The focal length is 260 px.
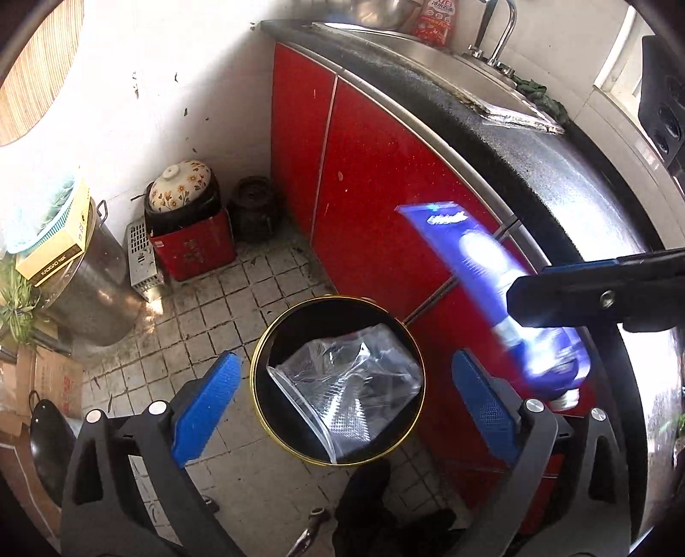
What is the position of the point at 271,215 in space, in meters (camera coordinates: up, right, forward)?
(0.220, -0.257, 0.890)

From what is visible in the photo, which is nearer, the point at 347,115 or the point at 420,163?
the point at 420,163

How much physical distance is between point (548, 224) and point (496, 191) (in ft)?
0.192

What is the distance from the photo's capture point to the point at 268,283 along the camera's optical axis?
36.46 inches

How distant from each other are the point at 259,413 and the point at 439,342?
0.315 m

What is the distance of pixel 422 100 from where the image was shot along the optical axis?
22.2 centimetres

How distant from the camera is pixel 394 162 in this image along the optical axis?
1.184 ft

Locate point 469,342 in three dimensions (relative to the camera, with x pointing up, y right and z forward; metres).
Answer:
(-0.098, 0.190, 0.358)

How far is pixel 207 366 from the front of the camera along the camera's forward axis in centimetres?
74.3

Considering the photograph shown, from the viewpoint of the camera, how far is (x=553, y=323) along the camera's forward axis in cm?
6.7

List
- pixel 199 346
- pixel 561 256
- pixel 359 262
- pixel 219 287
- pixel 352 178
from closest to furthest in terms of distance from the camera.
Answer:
pixel 561 256 → pixel 352 178 → pixel 359 262 → pixel 199 346 → pixel 219 287

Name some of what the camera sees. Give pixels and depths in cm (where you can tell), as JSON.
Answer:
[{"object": "sink", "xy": [492, 82], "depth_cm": 41.5}, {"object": "steel pot", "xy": [94, 291]}, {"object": "pouch", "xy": [492, 274]}, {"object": "red box", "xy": [189, 232], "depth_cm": 68.3}, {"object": "dark wok", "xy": [47, 454]}, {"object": "crumpled clear plastic cup", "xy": [347, 394]}]

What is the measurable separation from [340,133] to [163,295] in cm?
83.1

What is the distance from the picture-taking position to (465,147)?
0.684ft

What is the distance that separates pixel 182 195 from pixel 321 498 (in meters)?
1.001

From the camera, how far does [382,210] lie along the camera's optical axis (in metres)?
0.441

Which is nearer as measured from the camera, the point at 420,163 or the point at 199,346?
the point at 420,163

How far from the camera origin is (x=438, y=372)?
46.9cm
